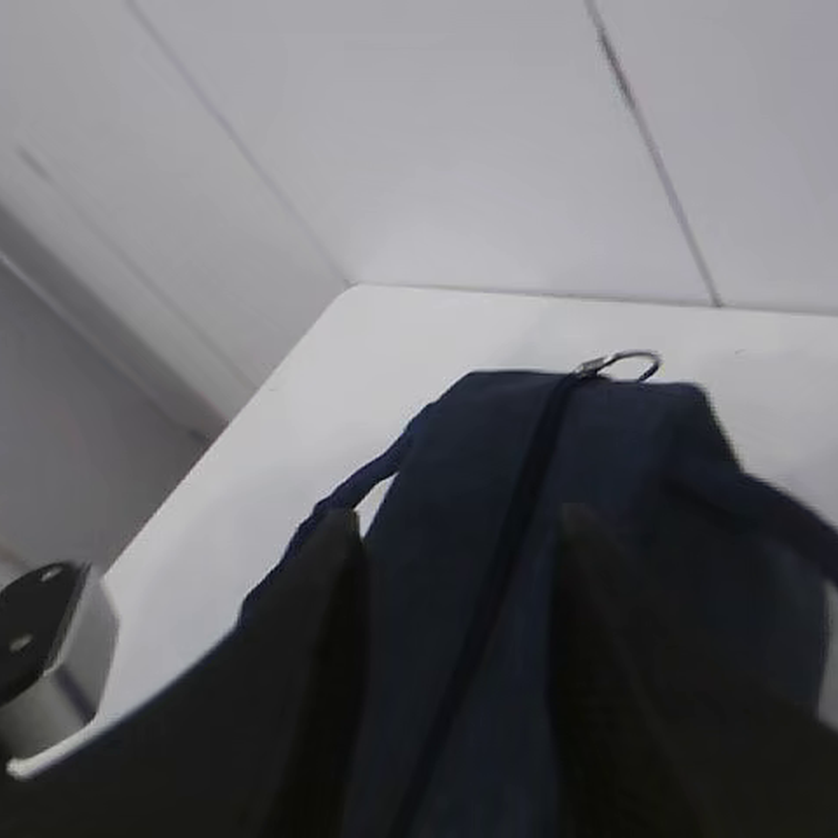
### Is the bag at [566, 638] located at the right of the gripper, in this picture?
Yes.

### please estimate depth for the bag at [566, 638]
99 mm.

